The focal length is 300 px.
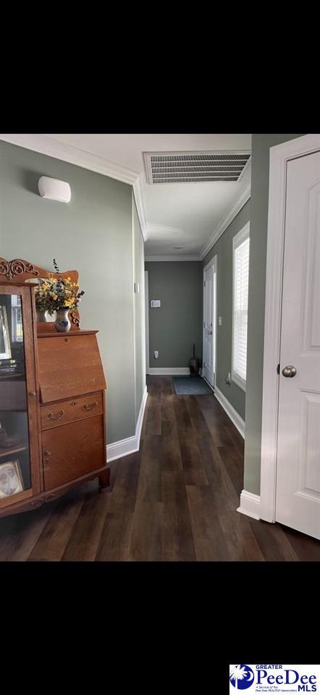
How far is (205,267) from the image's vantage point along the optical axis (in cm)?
552

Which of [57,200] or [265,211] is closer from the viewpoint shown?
[265,211]

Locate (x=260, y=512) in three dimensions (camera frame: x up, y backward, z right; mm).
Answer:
(-1000, -1837, 609)

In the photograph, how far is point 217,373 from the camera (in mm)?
4578

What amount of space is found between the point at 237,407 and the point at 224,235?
2.22 m

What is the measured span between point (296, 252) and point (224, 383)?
2715mm

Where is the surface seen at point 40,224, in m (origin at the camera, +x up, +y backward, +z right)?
(0.86, -2.11, -0.83)

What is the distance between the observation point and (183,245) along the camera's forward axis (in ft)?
16.7

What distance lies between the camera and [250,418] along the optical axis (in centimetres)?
190

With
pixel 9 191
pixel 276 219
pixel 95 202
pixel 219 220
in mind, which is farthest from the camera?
pixel 219 220

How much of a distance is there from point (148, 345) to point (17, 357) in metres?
4.42

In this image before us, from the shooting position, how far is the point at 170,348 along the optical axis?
614cm

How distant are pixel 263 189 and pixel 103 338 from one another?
1.55 m

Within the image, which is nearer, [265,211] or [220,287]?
[265,211]

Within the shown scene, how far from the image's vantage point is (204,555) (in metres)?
1.55

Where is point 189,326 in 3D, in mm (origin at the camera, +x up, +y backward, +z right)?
(416, -6102, 591)

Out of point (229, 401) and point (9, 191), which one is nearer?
point (9, 191)

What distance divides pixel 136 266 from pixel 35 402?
195 cm

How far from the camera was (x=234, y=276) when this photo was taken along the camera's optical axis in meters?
3.41

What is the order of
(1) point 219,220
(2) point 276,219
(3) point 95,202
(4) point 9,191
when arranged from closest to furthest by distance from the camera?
1. (2) point 276,219
2. (4) point 9,191
3. (3) point 95,202
4. (1) point 219,220

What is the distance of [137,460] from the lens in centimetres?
262

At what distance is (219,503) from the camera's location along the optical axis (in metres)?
2.00

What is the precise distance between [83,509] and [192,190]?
9.26 ft
